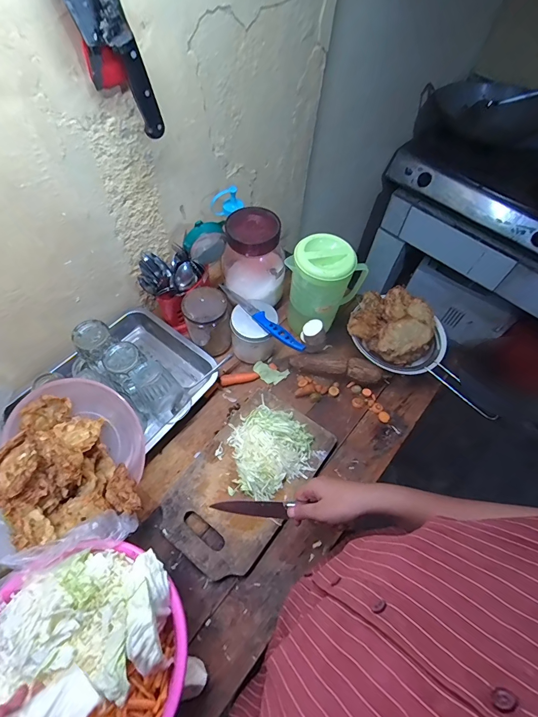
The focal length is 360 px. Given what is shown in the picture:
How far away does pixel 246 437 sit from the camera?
0.634 m

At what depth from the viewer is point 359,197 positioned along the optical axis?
1.493 meters

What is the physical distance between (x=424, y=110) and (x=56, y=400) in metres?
1.378

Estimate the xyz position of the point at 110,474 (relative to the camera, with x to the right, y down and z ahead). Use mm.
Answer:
(-244, 179, 557)

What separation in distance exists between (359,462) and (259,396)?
0.220m

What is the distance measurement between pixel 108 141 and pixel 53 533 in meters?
0.560

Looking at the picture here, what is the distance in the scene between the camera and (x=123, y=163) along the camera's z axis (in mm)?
572

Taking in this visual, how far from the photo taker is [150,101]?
496mm

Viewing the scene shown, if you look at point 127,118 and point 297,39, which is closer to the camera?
point 127,118

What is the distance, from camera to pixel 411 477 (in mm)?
1342

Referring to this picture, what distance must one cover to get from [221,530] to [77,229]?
1.751ft

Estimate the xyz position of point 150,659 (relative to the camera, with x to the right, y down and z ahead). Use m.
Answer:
(-0.136, 0.347, 0.417)

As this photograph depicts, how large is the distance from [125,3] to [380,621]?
700mm

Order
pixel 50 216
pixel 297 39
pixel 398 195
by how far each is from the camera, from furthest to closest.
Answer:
pixel 398 195
pixel 297 39
pixel 50 216

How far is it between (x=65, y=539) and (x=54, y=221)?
1.490 feet

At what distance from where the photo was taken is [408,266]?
157.8 cm

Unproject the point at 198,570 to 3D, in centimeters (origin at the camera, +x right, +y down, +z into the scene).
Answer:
(-10.9, 32.7, 55.9)

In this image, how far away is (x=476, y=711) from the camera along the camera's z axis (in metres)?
0.175

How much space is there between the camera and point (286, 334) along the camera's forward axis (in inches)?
25.71

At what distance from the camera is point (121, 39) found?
1.427ft

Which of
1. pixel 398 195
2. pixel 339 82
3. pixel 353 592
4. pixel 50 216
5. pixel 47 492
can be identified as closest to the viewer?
pixel 353 592

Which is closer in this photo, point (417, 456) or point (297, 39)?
point (297, 39)

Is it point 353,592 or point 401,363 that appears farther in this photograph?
point 401,363
